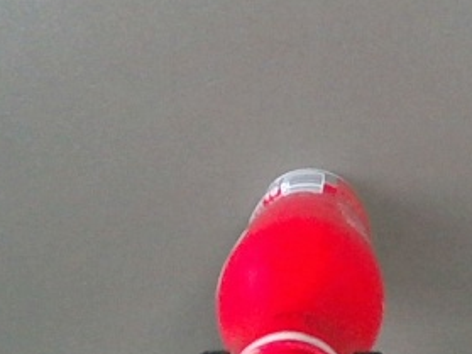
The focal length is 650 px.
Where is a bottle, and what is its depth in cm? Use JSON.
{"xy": [300, 282], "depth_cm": 16.7}
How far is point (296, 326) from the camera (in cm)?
14.8
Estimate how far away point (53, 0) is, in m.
0.292
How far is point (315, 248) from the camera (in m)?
0.178
